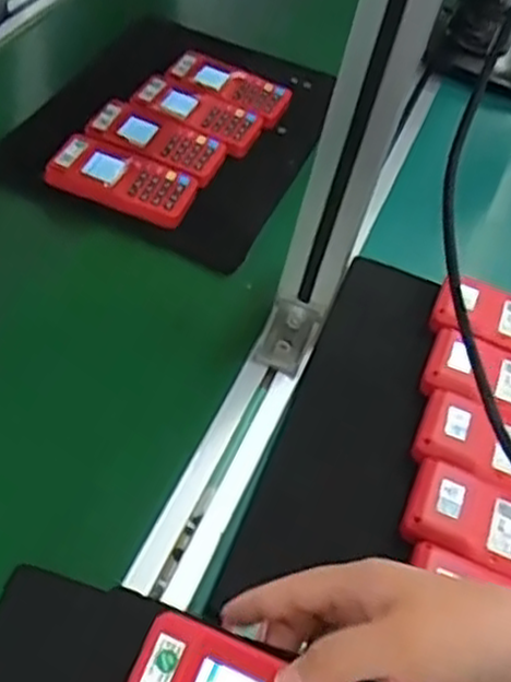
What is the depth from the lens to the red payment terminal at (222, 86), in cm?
85.3
